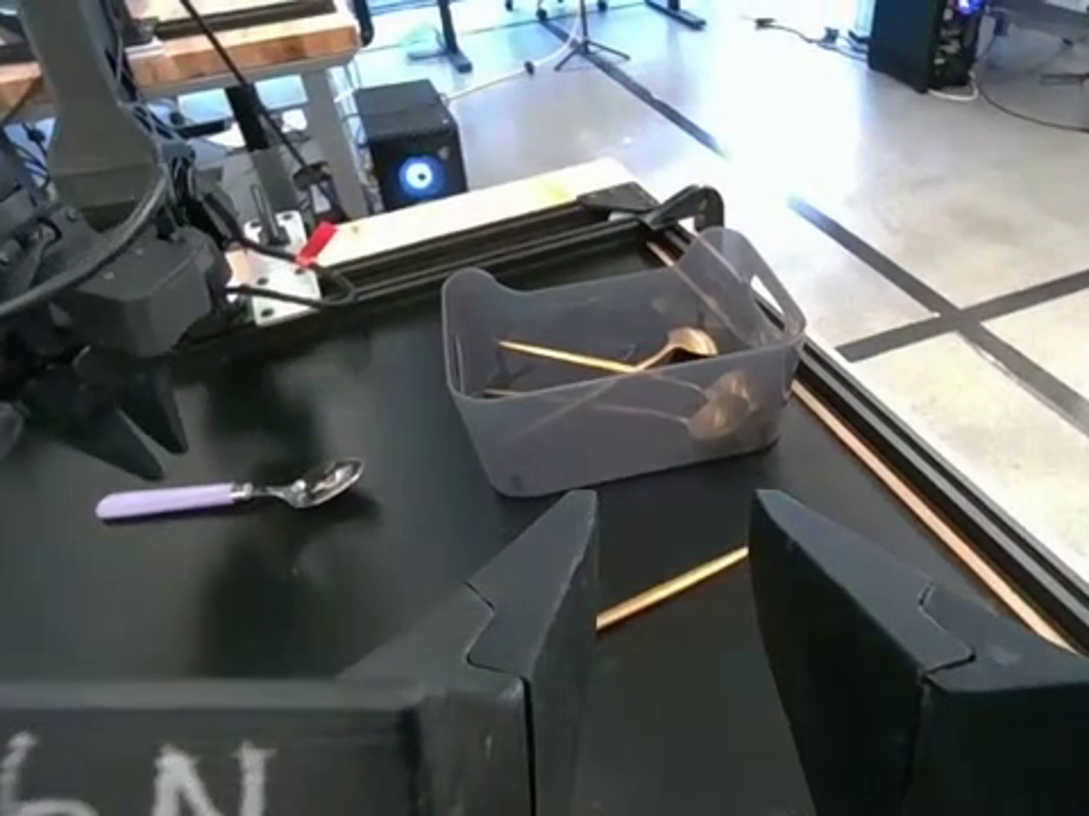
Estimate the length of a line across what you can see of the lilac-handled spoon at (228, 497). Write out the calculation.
True span ≈ 15.8 cm
Edge pixels: (99, 516), (357, 479)
Apparent span = sqrt((357 - 99)^2 + (516 - 479)^2) = 261 px
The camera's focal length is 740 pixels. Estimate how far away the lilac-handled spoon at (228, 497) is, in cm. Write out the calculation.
Depth = focal length * true span / apparent span = 740 * 15.8 / 261 = 44.8 cm
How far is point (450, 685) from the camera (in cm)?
5.6
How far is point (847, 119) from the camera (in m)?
2.920
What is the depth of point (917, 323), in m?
1.857
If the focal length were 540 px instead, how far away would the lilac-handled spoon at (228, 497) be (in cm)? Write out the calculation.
Depth = focal length * true span / apparent span = 540 * 15.8 / 261 = 32.7 cm
